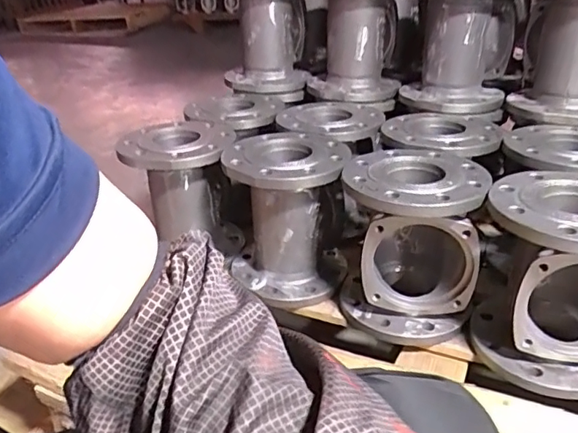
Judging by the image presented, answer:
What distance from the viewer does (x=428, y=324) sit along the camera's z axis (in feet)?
2.455

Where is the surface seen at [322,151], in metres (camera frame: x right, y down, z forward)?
(0.051, -0.098, 0.790)

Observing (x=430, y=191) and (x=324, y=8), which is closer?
(x=430, y=191)

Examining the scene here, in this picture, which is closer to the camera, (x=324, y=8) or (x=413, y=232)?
(x=413, y=232)

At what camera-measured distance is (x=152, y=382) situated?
23.4cm

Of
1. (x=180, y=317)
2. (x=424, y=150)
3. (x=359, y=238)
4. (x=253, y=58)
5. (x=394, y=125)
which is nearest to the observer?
(x=180, y=317)

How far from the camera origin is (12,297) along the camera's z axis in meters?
0.195

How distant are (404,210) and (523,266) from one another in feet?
0.498

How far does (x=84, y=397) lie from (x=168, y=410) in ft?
0.162

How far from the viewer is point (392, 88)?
3.367 feet

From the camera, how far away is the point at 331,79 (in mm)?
1055

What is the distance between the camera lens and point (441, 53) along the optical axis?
3.211 ft

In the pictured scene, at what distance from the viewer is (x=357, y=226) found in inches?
39.77

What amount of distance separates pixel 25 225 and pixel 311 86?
0.953m

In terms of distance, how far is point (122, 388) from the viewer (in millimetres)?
240

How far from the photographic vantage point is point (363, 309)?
782 millimetres

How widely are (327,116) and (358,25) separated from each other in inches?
6.61

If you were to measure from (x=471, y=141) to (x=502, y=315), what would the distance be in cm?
26.8

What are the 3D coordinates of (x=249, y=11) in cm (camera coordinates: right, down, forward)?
(-8.0, -41.6, 106.9)

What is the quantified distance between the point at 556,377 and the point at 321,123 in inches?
20.30

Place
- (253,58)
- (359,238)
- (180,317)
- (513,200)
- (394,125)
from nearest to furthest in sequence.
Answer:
1. (180,317)
2. (513,200)
3. (394,125)
4. (359,238)
5. (253,58)

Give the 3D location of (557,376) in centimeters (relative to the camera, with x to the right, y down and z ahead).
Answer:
(33.2, 19.8, 65.6)
